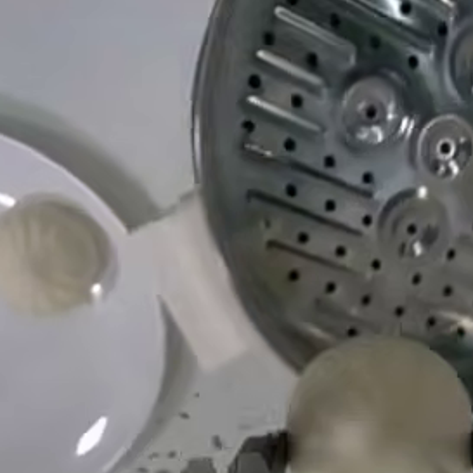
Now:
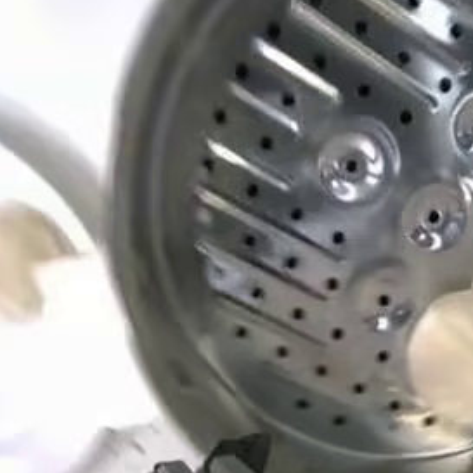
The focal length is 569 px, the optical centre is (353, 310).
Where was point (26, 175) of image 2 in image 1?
[52, 170]
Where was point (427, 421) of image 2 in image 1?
[459, 332]
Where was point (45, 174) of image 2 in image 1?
[65, 167]
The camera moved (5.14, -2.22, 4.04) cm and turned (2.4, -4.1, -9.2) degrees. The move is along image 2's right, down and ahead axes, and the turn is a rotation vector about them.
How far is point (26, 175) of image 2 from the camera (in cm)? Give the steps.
Same point in image 1: (52, 170)
Lens distortion: small
With the camera's turn undone = (52, 170) rotated by (-2.4, 4.1, 9.2) degrees = (128, 158)
Shift in x = 128 - 26 = 102 px
Pixels from centre = 128 - 353 = -225 px
Depth = (focal length * move right - pixels from centre * move ahead) / shift = (569 * 5.14 - (-225) * 4.04) / 102 = (2924.66 - (-909)) / 102 = 3833.66 / 102 = 37.6 cm
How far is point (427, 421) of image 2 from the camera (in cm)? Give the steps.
Same point in image 1: (459, 332)
Lens distortion: small
With the camera's turn undone = (459, 332) rotated by (-2.4, 4.1, 9.2) degrees = (495, 377)
Shift in x = 495 - 427 = 68 px
Pixels from centre = 495 - 353 = 142 px
Depth = (focal length * move right - pixels from centre * move ahead) / shift = (569 * 5.14 - 142 * 4.04) / 68 = (2924.66 - 573.68) / 68 = 2350.98 / 68 = 34.6 cm
